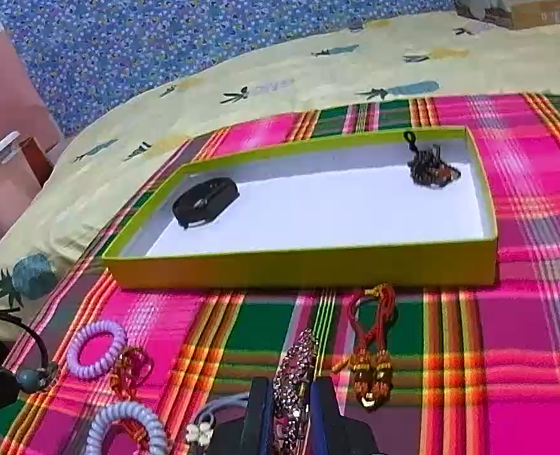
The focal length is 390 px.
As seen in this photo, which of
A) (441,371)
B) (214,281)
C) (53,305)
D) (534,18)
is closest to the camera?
(441,371)

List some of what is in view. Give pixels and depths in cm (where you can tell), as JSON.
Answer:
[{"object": "sparkly pink bracelet", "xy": [294, 380]}, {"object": "black band", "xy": [205, 200]}, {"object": "yellow-green tray", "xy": [304, 267], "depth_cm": 22.5}]

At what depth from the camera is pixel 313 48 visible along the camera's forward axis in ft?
4.225

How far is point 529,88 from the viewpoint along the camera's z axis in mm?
593

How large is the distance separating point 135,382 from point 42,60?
158.0cm

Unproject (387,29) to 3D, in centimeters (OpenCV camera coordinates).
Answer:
(38.1, -74.1, 127.2)

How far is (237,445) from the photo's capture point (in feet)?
0.263

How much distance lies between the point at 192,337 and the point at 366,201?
0.535 ft

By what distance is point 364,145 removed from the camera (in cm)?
32.8

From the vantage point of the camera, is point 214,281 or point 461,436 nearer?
point 461,436

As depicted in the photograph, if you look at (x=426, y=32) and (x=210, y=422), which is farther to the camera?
(x=426, y=32)

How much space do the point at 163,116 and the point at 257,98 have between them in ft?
1.039

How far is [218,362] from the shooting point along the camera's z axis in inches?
8.33

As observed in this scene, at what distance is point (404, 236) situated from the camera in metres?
0.251

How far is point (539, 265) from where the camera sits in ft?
0.637

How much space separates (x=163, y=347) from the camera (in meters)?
0.234

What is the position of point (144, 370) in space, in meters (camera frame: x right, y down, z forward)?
(-0.086, 0.087, 0.223)

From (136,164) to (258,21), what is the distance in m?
0.894
